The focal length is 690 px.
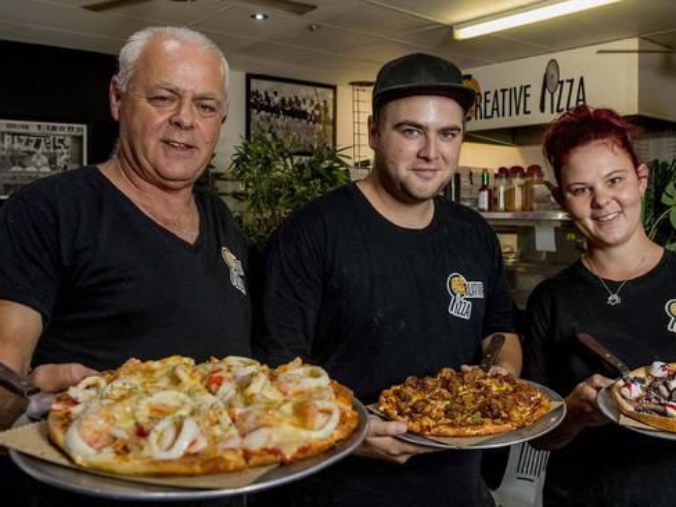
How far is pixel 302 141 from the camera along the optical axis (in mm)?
7622

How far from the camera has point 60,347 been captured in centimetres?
142

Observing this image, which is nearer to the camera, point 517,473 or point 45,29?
point 517,473

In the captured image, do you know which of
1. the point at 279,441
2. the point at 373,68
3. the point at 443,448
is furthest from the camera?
the point at 373,68

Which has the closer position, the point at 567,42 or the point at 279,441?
the point at 279,441

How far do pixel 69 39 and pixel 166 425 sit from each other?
18.5 feet

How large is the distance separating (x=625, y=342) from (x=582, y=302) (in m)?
0.14

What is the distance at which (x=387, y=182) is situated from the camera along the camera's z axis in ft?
5.68

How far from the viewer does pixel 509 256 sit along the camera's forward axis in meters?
4.72

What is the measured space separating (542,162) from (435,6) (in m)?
3.24

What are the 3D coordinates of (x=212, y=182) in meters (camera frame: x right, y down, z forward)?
(-1.19, -0.68, 6.61)

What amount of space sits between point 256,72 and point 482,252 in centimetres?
581

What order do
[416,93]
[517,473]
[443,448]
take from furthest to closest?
[517,473] > [416,93] > [443,448]

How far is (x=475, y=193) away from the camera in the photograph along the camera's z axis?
5.17m

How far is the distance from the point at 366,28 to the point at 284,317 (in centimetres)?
427

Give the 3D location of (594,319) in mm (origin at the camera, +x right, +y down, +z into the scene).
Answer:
(648, 166, 1714)

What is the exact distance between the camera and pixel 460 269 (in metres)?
1.76

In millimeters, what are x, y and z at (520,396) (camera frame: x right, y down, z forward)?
(402, 317, 1509)

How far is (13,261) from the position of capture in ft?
4.38

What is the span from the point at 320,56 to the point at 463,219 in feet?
16.3

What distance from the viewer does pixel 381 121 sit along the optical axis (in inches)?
68.5

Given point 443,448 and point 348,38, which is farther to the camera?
point 348,38

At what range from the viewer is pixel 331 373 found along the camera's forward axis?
1.67 meters
